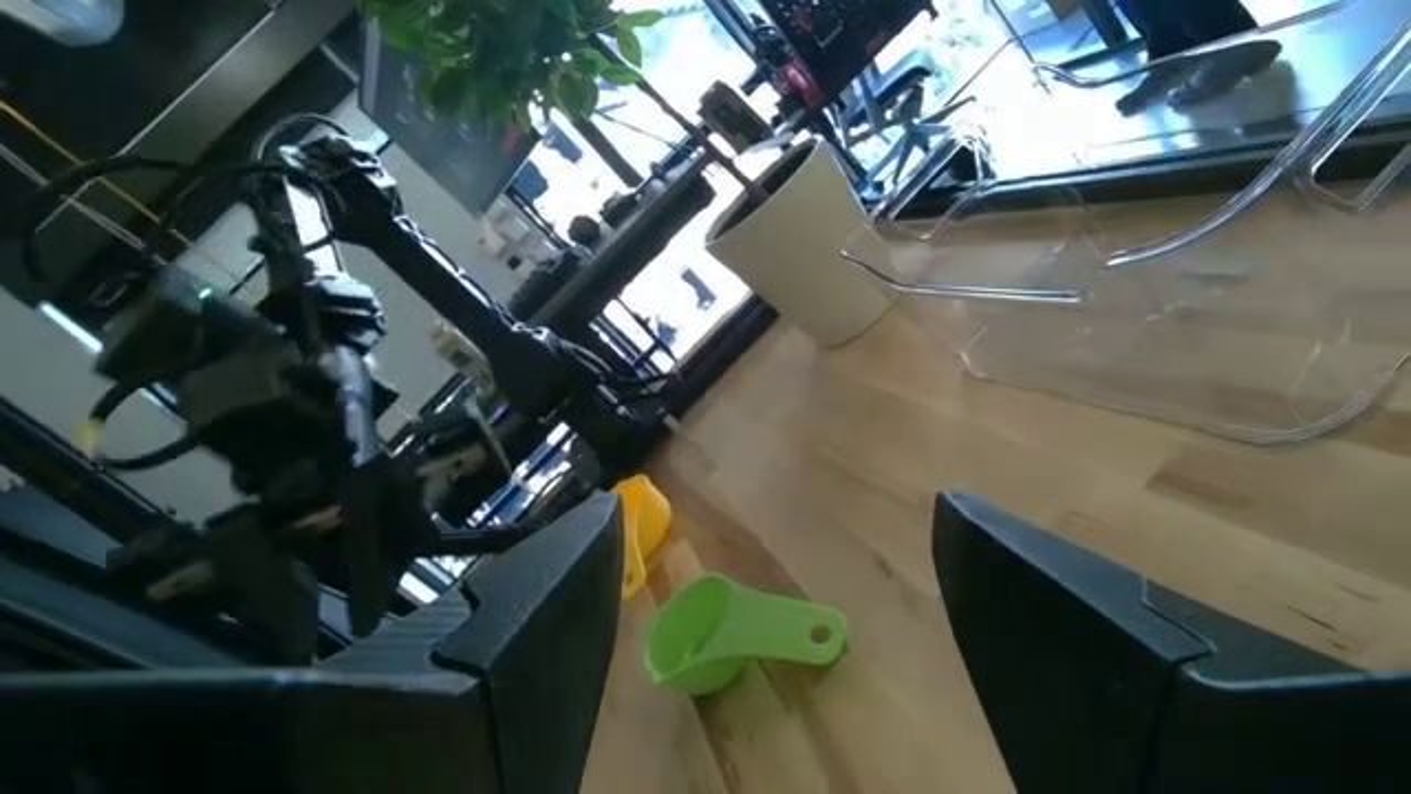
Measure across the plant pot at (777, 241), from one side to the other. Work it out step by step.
Real span ~ 10.7 cm
Opposite edges: (765, 301), (861, 206)
Apparent span = sqrt((861 - 765)**2 + (301 - 206)**2) = 135 px
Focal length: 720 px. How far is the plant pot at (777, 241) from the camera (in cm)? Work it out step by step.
Distance = focal length * real span / apparent span = 720 * 10.7 / 135 = 57.1 cm
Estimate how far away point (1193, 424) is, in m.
0.297
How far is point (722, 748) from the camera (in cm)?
36.1
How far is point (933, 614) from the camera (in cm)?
32.5
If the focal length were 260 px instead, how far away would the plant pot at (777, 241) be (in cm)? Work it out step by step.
Distance = focal length * real span / apparent span = 260 * 10.7 / 135 = 20.6 cm
